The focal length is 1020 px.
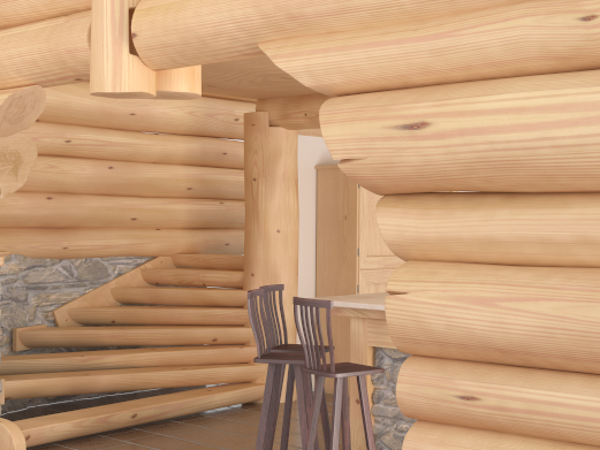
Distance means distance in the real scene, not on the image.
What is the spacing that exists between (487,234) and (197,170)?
7.02 meters

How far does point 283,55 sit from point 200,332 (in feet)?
16.8

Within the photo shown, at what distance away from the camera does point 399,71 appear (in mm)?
4910

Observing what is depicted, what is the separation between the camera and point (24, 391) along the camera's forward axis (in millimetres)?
8615

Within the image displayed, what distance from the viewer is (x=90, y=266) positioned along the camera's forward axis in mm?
10397

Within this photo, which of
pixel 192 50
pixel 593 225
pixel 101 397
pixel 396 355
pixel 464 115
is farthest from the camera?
pixel 101 397

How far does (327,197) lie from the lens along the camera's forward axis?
10765mm

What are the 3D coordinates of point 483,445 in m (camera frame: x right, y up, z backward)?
(0.82, -0.99, -4.51)

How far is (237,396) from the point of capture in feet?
32.1

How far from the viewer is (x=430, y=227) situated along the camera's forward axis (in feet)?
15.7

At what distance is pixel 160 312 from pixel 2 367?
1.70 meters

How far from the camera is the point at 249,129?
10287mm

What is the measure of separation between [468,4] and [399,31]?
0.39 m

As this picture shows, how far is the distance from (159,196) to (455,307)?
22.5 feet

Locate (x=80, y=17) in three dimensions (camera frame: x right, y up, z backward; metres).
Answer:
(-1.42, 1.34, -6.70)

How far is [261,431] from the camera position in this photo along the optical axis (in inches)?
281

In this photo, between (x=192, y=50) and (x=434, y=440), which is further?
(x=192, y=50)

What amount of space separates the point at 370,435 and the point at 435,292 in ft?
7.50

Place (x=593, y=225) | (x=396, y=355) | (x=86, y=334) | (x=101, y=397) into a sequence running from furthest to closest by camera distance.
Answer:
(x=101, y=397) > (x=86, y=334) > (x=396, y=355) > (x=593, y=225)

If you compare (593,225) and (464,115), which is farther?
(464,115)

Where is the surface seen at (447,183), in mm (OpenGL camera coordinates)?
(680, 191, -4685)

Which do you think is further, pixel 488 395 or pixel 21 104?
pixel 21 104

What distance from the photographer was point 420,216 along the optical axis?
4837 mm
